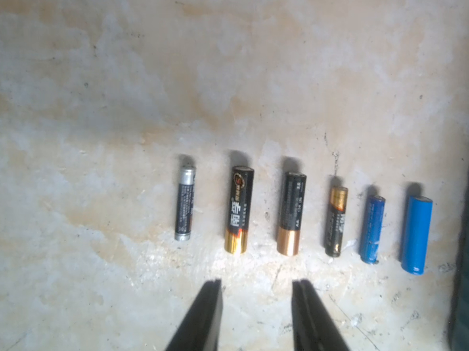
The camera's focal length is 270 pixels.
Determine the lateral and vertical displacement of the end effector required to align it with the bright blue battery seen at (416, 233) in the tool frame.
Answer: right: 101 millimeters, then down: 42 millimeters
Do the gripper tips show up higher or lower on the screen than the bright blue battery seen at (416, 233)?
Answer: lower
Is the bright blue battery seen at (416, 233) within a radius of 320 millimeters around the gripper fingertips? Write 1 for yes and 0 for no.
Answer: 1
